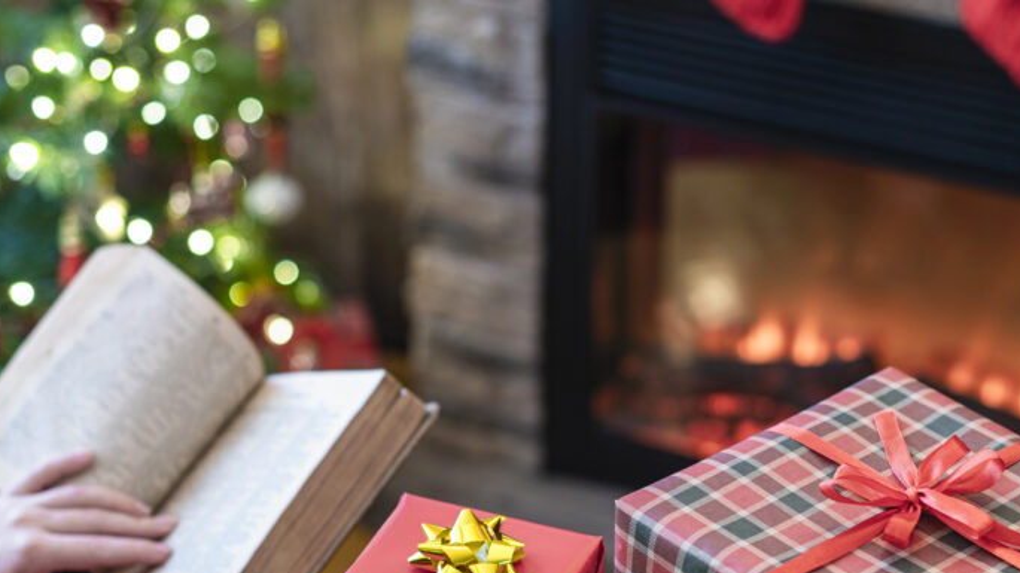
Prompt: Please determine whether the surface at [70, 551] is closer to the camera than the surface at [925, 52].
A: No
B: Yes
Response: B

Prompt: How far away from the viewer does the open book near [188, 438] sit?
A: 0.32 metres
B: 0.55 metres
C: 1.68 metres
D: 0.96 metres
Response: C

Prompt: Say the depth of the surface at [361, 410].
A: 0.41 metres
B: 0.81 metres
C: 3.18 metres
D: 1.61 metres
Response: D

